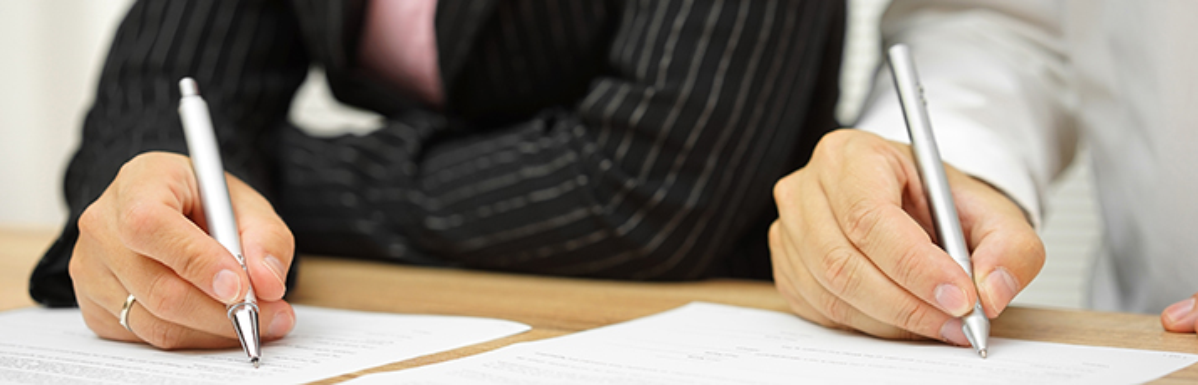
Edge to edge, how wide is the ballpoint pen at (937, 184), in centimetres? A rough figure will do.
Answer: 1 centimetre
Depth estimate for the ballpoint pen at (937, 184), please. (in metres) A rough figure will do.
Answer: 0.46 metres
